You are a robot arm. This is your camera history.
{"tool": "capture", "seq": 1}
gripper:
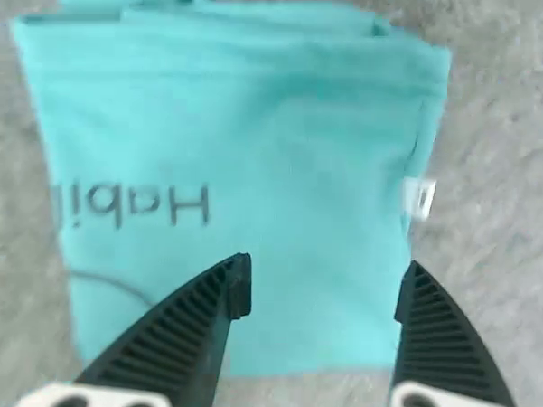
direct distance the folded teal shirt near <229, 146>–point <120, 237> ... 6.0cm
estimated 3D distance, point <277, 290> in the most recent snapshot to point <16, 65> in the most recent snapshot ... 14.5cm
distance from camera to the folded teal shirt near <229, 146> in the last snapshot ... 16.7cm
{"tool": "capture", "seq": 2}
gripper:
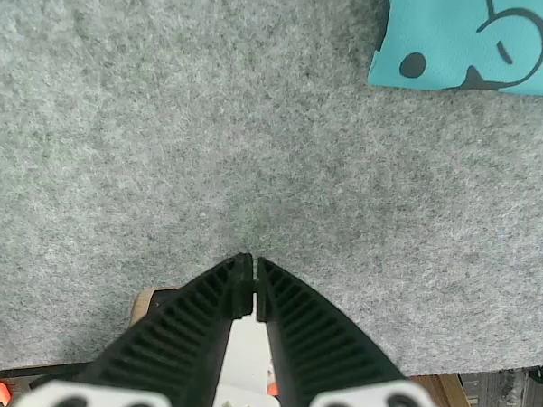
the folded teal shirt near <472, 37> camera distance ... 14.8cm
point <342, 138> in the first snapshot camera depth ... 16.4cm
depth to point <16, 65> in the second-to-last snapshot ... 17.2cm
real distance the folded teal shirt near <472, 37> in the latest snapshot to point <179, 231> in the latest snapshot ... 16.1cm
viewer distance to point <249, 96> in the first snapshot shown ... 15.7cm
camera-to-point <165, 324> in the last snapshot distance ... 9.9cm
